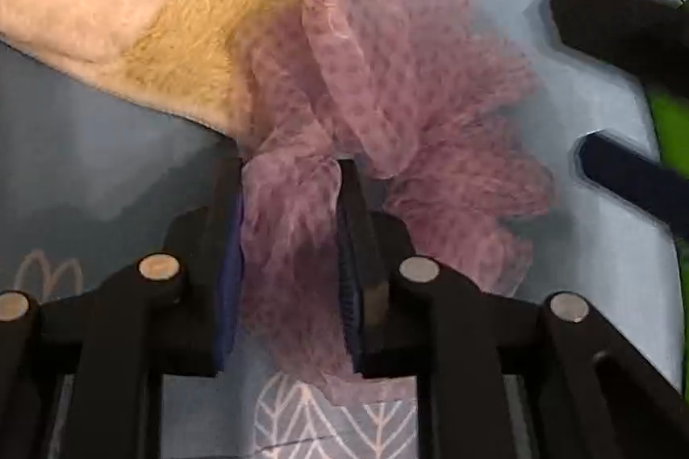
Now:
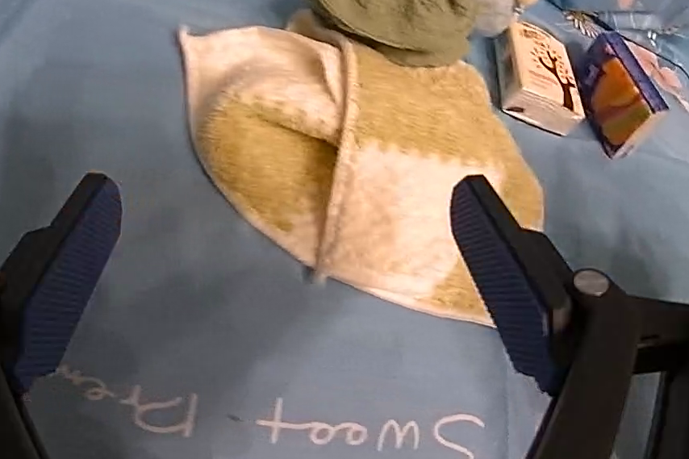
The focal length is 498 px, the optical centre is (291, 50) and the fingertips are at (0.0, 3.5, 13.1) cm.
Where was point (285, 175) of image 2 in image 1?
out of view
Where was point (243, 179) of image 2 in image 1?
out of view
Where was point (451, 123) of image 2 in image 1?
out of view
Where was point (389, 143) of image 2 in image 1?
out of view
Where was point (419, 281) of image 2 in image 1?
[89, 36]
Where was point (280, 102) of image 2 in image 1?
out of view
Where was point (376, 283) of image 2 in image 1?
[36, 40]
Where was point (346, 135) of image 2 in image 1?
out of view
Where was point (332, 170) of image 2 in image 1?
out of view
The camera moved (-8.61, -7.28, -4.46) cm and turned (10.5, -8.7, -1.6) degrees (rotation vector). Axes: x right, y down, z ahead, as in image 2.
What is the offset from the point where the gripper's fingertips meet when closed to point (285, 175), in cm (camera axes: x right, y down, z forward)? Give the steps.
In image 1: out of view, so can't triangulate
Estimated depth ~ 20.1 cm
Right of the camera ~ -0.2 cm
Down from the camera ~ 5.2 cm
Offset = (right, down, depth) - fingertips = (-0.2, 5.2, 20.1) - (0.0, 3.5, 13.1) = (-0.2, 1.7, 7.0) cm
Between the fingers? no
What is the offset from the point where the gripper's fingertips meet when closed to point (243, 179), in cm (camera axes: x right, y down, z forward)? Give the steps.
In image 1: out of view, so can't triangulate
Estimated depth ~ 19.3 cm
Right of the camera = (x - centre x) * depth / focal length = (243 - 291) * 19.3 / 498 = -1.9 cm
Down from the camera = (y - centre y) * depth / focal length = (179 - 50) * 19.3 / 498 = 5.0 cm
Offset = (right, down, depth) - fingertips = (-1.9, 5.0, 19.3) - (0.0, 3.5, 13.1) = (-1.9, 1.5, 6.2) cm
Between the fingers? no
